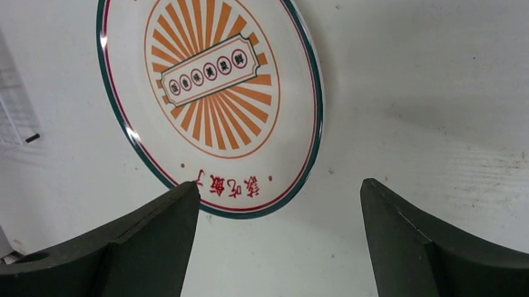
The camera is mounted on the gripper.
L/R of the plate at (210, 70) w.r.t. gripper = Left.
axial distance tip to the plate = 9.4 cm.
